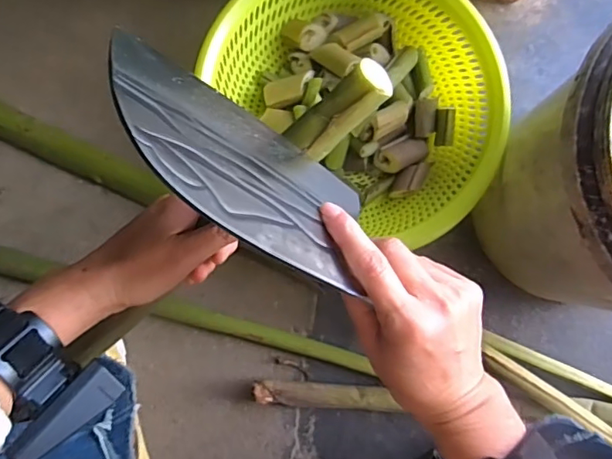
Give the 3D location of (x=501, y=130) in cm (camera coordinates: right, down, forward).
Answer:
(23.0, -11.5, 60.9)

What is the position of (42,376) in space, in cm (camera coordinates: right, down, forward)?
(-15.8, 8.8, 32.7)

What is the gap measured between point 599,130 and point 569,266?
0.168 metres

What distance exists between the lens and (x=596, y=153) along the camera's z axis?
38.6cm

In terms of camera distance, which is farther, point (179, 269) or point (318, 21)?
point (318, 21)

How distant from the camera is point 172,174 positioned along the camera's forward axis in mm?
230

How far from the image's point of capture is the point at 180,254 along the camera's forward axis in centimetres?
34.4

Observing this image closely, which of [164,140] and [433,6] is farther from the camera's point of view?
[433,6]

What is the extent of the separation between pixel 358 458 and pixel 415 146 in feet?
1.391

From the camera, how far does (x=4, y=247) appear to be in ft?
2.385

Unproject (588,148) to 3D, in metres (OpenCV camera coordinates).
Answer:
(0.216, -0.062, 0.396)

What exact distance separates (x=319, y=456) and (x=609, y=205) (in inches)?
20.12

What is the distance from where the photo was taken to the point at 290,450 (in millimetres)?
718

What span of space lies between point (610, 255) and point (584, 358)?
39.3cm

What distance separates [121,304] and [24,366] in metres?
0.063

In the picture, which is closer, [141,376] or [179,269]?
[179,269]

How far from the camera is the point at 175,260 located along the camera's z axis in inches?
13.51

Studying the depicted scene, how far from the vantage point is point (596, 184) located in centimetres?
39.0

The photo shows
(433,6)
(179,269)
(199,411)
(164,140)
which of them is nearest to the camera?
(164,140)

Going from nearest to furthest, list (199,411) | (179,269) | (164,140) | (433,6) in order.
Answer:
(164,140) < (179,269) < (433,6) < (199,411)

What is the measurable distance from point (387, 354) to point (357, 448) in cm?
46.4

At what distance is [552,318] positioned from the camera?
0.725 meters

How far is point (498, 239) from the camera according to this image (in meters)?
0.677
